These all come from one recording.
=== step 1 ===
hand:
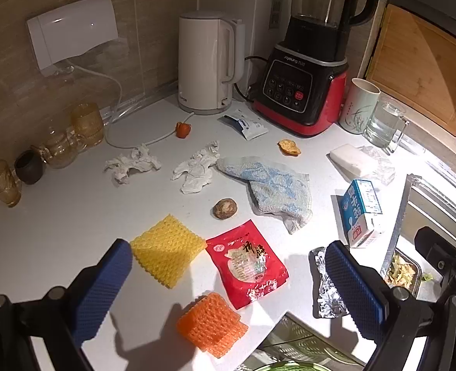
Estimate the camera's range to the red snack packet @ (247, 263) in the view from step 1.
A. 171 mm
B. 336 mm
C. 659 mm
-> B
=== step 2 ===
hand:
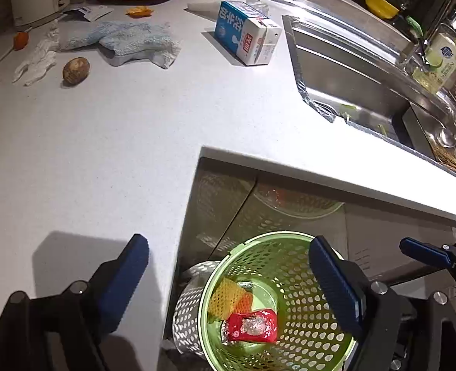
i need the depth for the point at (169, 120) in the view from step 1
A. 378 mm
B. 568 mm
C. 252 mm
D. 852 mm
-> B
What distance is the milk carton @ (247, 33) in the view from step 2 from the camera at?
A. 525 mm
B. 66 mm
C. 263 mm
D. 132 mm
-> C
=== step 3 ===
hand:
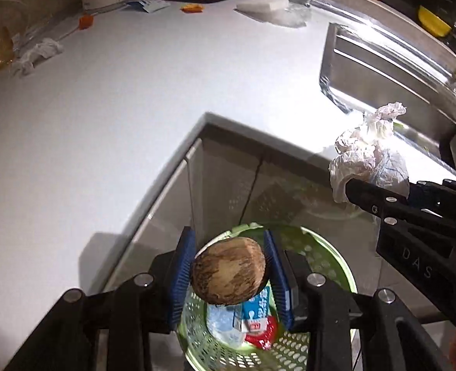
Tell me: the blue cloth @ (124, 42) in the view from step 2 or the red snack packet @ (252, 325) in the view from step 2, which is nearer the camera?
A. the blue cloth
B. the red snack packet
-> A
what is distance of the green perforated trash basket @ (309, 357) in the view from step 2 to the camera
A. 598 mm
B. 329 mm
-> B
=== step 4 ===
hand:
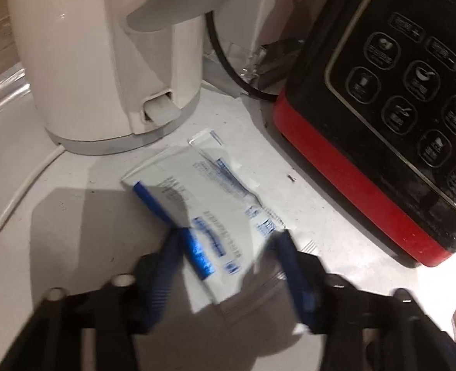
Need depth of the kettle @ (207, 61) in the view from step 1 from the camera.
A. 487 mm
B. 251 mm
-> A
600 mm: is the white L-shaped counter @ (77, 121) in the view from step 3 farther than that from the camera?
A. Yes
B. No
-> B
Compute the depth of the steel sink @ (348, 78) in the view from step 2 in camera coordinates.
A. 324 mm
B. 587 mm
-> B
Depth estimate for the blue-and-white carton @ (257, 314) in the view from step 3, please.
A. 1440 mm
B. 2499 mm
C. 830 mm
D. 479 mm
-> D
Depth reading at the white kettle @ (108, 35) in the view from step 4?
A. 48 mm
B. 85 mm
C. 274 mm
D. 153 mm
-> B
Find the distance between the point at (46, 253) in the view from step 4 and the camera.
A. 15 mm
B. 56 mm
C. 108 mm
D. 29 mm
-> C
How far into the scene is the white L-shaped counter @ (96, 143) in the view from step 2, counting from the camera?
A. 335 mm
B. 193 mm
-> B
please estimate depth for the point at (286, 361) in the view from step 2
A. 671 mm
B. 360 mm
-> B
